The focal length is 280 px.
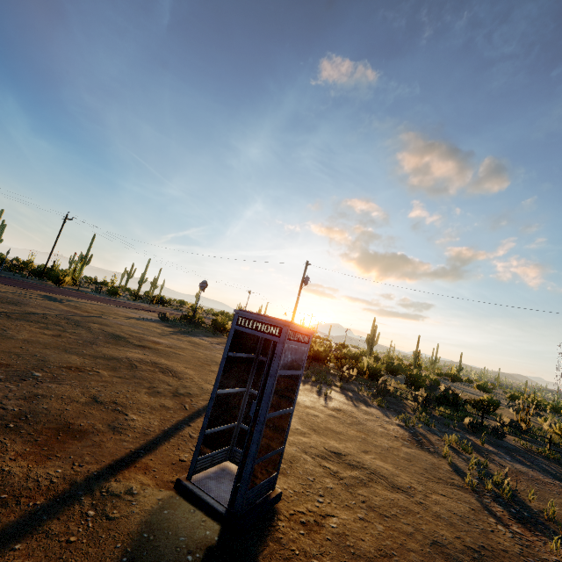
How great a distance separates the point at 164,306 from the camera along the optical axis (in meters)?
48.5

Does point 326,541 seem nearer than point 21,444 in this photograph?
Yes

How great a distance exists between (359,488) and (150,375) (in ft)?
22.2

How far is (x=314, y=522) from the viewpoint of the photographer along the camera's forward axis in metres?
4.18

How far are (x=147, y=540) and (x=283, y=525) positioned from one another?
1.77 meters

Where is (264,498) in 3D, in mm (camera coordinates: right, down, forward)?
(-239, 3203, 4141)

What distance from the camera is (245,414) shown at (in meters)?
4.99

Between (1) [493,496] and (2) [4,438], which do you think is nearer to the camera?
(2) [4,438]

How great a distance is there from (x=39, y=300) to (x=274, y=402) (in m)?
19.4

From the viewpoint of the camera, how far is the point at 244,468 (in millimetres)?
3736

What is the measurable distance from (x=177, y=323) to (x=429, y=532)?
2504cm

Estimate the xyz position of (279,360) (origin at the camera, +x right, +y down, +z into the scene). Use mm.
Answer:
(-18, 1114, 3939)

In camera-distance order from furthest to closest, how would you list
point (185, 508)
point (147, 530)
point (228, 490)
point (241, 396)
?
point (241, 396) > point (228, 490) > point (185, 508) > point (147, 530)

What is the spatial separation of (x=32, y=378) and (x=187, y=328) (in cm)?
1657

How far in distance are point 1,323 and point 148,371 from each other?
19.8 ft

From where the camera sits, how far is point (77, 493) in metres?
3.50

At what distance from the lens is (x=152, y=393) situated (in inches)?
298

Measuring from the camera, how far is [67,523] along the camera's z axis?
9.96ft

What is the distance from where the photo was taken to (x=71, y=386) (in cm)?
657

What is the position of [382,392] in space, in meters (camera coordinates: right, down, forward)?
(6.45, 7.06, 17.86)

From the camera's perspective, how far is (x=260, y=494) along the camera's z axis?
13.3ft

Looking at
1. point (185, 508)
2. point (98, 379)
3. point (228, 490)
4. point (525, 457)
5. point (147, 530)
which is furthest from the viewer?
point (525, 457)

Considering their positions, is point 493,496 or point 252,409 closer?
point 252,409
